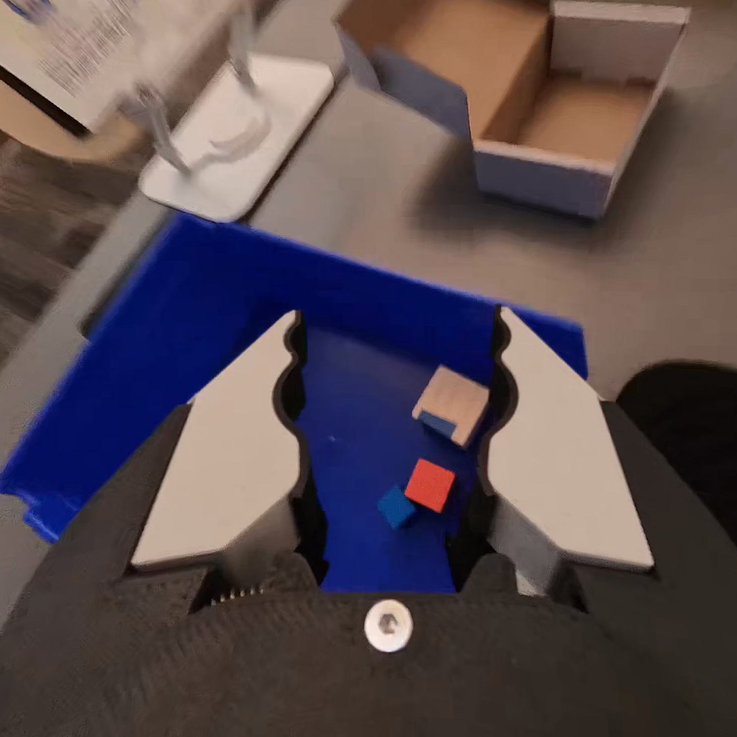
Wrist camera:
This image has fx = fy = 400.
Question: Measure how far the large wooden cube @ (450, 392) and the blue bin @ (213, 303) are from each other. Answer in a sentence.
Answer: Measured point to point, the large wooden cube @ (450, 392) and the blue bin @ (213, 303) are 0.213 m apart.

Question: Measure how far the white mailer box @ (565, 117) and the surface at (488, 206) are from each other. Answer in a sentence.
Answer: Measured point to point, the white mailer box @ (565, 117) and the surface at (488, 206) are 0.112 m apart.

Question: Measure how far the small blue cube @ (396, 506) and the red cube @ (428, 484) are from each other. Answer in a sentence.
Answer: Measured point to point, the small blue cube @ (396, 506) and the red cube @ (428, 484) are 0.026 m apart.

